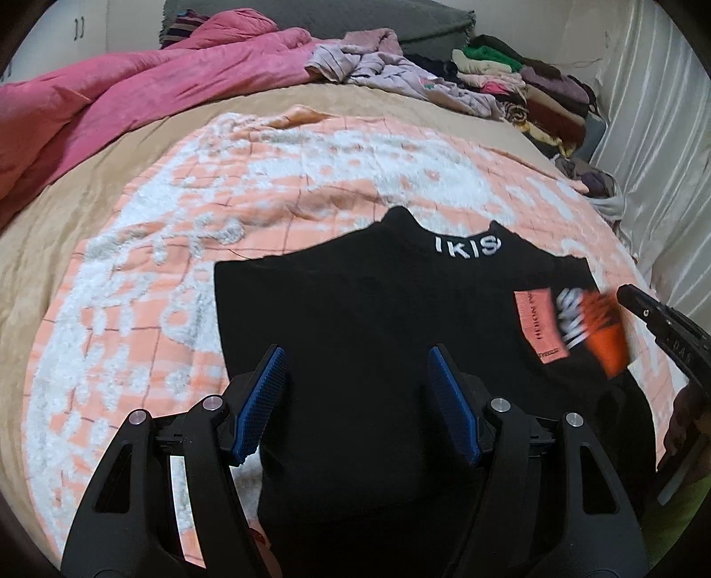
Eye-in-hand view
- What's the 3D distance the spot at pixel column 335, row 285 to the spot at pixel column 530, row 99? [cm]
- 178.3 centimetres
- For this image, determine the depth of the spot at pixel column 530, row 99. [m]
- 1.104 metres
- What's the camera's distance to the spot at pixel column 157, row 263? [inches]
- 7.1 inches
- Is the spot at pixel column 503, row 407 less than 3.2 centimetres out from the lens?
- nope
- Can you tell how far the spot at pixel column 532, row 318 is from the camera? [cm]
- 20.4 centimetres
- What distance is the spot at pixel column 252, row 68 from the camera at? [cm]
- 52.6 centimetres
